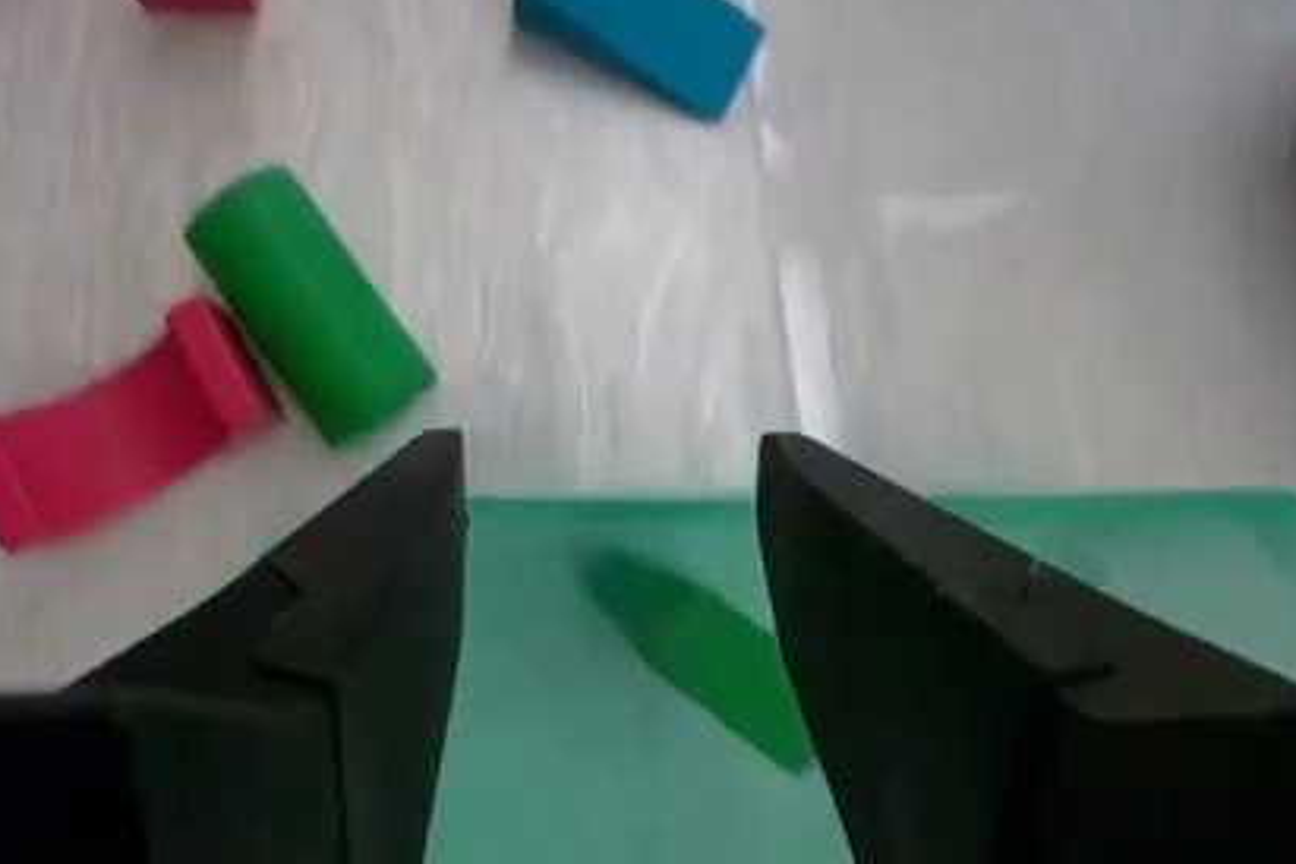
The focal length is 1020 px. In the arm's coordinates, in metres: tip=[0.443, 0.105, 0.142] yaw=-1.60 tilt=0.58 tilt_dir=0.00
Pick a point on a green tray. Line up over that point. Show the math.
Green tray: pixel (597, 770)
Where the gripper would land: (578, 506)
Offset right in the image ~ 0.004 m
Offset up in the image ~ -0.061 m
Image right, in the arm's axes = (cos(yaw), sin(yaw)) = (cos(-1.60), sin(-1.60)) = (-0.029, -1.000)
Image up, in the arm's axes = (-sin(yaw), cos(yaw)) = (1.000, -0.029)
Move = offset right * image right + offset up * image up = 0.004 * (-0.029, -1.000) + (-0.061) * (1.000, -0.029) = (-0.061, -0.002) m
Goal = tip + move = (0.443, 0.105) + (-0.061, -0.002) = (0.382, 0.103) m
Length of the move = sqrt((-0.061)**2 + (-0.002)**2) = 0.061 m
Lined up before moving (within 0.02 m)? 0.061 >= 0.02, so no
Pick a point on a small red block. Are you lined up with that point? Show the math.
Small red block: pixel (64, 458)
Where the gripper would land: (578, 506)
Offset right in the image ~ -0.116 m
Offset up in the image ~ 0.010 m
Image right, in the arm's axes = (cos(yaw), sin(yaw)) = (cos(-1.60), sin(-1.60)) = (-0.029, -1.000)
Image up, in the arm's axes = (-sin(yaw), cos(yaw)) = (1.000, -0.029)
Move = offset right * image right + offset up * image up = -0.116 * (-0.029, -1.000) + 0.010 * (1.000, -0.029) = (0.013, 0.116) m
Goal = tip + move = (0.443, 0.105) + (0.013, 0.116) = (0.456, 0.221) m
Length of the move = sqrt(0.013**2 + 0.116**2) = 0.117 m
Lined up (within 0.02 m)? 0.117 >= 0.02, so no
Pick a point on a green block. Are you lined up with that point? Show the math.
Green block: pixel (316, 316)
Where the gripper would land: (578, 506)
Offset right in the image ~ -0.059 m
Offset up in the image ~ 0.041 m
Image right, in the arm's axes = (cos(yaw), sin(yaw)) = (cos(-1.60), sin(-1.60)) = (-0.029, -1.000)
Image up, in the arm's axes = (-sin(yaw), cos(yaw)) = (1.000, -0.029)
Move = offset right * image right + offset up * image up = -0.059 * (-0.029, -1.000) + 0.041 * (1.000, -0.029) = (0.043, 0.058) m
Goal = tip + move = (0.443, 0.105) + (0.043, 0.058) = (0.486, 0.163) m
Length of the move = sqrt(0.043**2 + 0.058**2) = 0.072 m
Lined up (within 0.02 m)? 0.072 >= 0.02, so no
